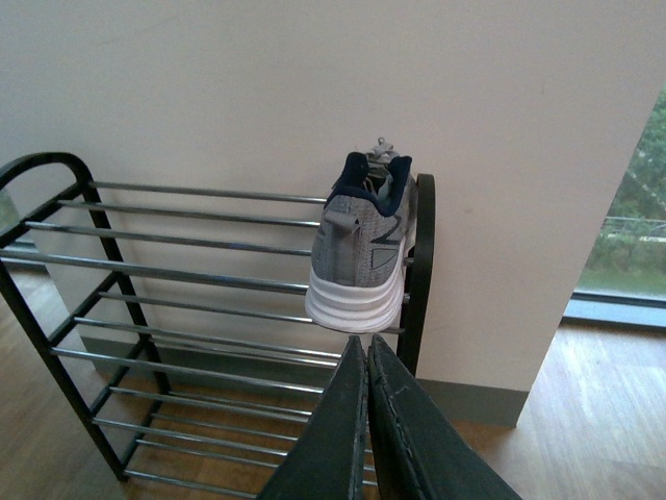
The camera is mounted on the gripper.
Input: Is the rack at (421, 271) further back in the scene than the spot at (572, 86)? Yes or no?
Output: no
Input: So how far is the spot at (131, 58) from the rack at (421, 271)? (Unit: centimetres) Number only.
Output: 43.4
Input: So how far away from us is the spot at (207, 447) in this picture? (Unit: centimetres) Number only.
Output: 81.3
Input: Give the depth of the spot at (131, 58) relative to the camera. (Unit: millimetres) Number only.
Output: 502
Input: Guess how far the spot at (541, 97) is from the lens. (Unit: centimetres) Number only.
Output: 45.8
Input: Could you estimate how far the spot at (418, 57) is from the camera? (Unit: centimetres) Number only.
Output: 45.3
